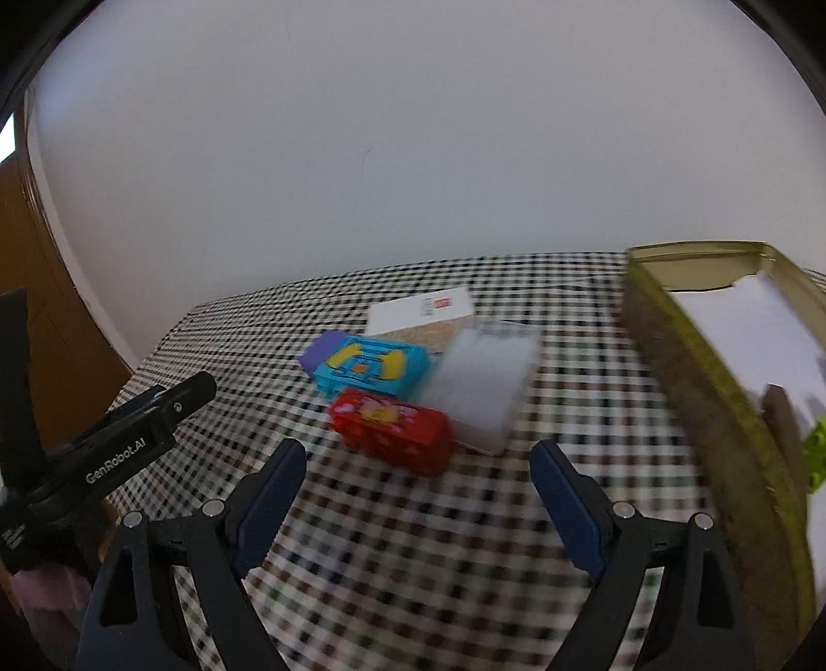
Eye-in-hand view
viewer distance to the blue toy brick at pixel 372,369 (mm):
193
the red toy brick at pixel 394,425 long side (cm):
7.3
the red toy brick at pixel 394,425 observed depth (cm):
15.4
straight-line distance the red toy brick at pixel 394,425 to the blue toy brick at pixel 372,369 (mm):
49
